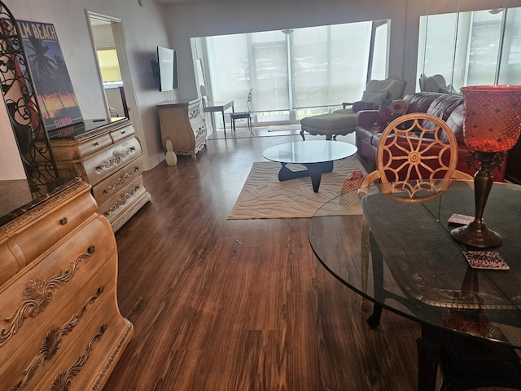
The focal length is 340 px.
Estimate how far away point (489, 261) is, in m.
1.101
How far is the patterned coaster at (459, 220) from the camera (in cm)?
137.6
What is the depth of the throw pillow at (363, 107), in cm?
576.2
